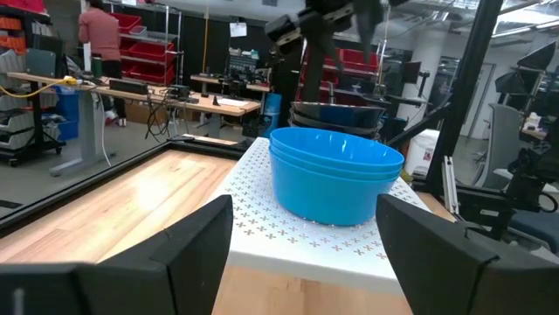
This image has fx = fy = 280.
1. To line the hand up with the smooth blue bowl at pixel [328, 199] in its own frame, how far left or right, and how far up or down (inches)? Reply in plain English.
Move the gripper 1.0 inches to the right and 2.0 inches down.
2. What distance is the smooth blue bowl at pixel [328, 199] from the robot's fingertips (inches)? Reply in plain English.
Looks like 4.6 inches.
